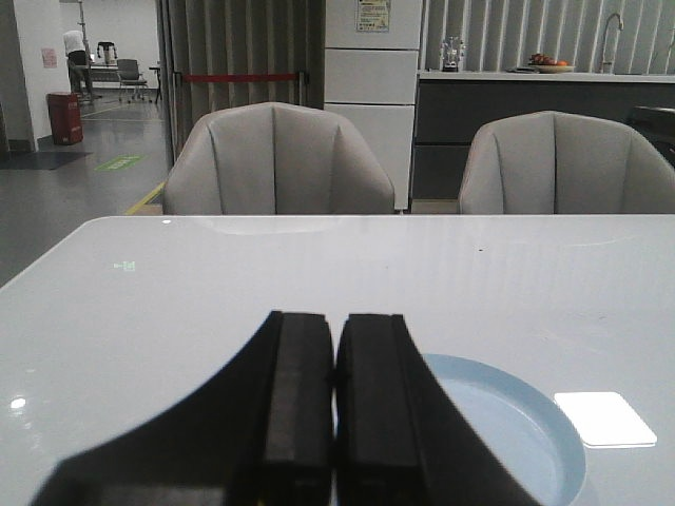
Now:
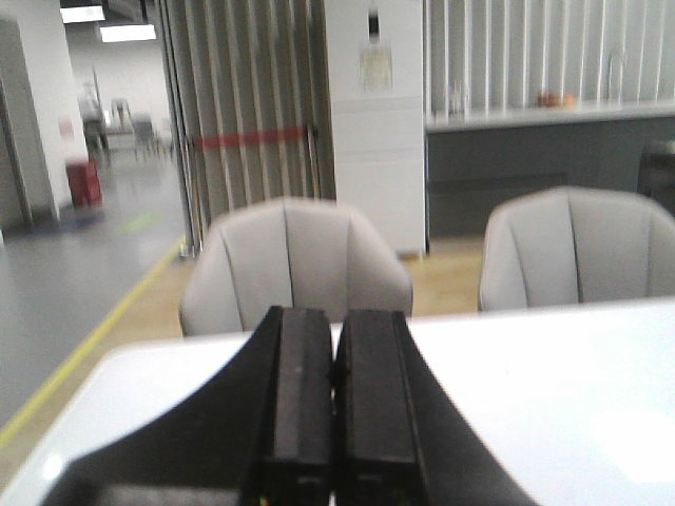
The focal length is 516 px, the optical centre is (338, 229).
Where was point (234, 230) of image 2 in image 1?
[221, 122]
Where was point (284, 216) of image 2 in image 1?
[272, 114]
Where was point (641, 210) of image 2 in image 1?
[623, 130]
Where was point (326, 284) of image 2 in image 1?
[309, 186]
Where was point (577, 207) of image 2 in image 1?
[561, 122]
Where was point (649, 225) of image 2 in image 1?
[629, 146]
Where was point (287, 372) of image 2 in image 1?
on the gripper
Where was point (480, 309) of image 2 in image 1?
[458, 212]
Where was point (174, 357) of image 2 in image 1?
[155, 221]
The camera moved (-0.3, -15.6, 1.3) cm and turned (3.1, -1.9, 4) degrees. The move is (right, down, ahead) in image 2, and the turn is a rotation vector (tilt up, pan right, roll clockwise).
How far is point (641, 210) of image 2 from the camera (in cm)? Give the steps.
Match in image 1: (623, 130)
Lens distortion: small
With the camera's turn undone = (623, 130) rotated by (-3.1, 1.9, -4) degrees = (636, 137)
Disparity in y = 137 − 210 = -73 px
Pixels from centre = 137 − 229 = -92 px
Depth = (focal length × move down − pixels from centre × move ahead) / disparity = (516 × (-15.6) − (-92) × 1.3) / (-73) = (-8049.6 − (-119.6)) / (-73) = -7930 / (-73) = 108.6 cm
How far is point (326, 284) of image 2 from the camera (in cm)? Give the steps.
Match in image 1: (309, 186)
Lens distortion: small
With the camera's turn undone = (309, 186) rotated by (-3.1, 1.9, -4) degrees = (324, 216)
Disparity in y = 216 − 284 = -68 px
Pixels from centre = 216 − 229 = -13 px
Depth = (focal length × move down − pixels from centre × move ahead) / disparity = (516 × (-15.6) − (-13) × 1.3) / (-68) = (-8049.6 − (-16.9)) / (-68) = -8032.7 / (-68) = 118.1 cm
